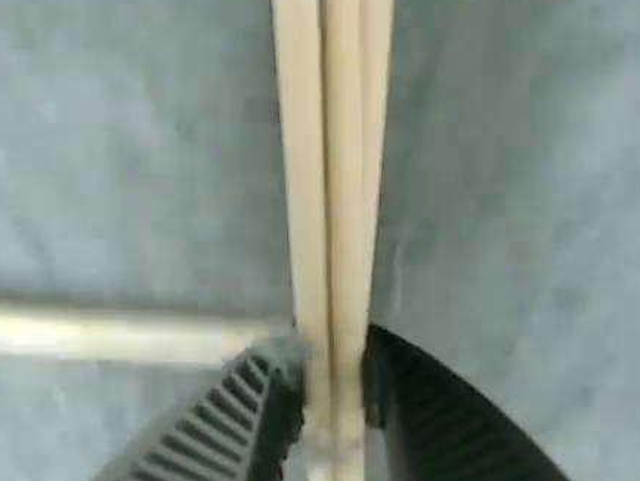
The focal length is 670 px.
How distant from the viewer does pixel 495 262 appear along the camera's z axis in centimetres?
14.1

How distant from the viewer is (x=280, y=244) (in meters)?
0.142

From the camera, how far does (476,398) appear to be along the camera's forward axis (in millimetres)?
107

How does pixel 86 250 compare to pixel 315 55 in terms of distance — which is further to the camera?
pixel 86 250

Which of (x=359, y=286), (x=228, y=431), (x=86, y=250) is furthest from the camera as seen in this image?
(x=86, y=250)

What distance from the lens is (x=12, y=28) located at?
0.422 ft

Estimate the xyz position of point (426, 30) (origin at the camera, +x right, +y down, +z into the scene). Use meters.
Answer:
(0.020, -0.040, 0.125)

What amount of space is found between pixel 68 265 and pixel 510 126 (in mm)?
97

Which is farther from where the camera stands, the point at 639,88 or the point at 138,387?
the point at 138,387

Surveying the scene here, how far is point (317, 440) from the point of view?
0.135 metres

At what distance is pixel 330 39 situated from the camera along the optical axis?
10.3 centimetres

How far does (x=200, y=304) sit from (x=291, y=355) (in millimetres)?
36

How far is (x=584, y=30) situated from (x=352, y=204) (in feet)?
0.184

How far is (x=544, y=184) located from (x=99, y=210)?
9.2 cm

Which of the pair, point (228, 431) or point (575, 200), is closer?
point (228, 431)

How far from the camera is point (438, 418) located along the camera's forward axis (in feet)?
0.338

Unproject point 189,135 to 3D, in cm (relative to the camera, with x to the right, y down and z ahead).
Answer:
(-2.6, -2.1, 13.5)

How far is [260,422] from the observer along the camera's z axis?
0.103m

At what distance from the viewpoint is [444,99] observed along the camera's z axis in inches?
5.10

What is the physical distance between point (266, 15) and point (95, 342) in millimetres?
79

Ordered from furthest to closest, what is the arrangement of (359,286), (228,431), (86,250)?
(86,250), (359,286), (228,431)

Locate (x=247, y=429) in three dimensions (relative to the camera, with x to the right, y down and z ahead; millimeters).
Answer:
(-11, 29, 102)

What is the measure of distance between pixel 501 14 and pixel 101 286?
0.099m
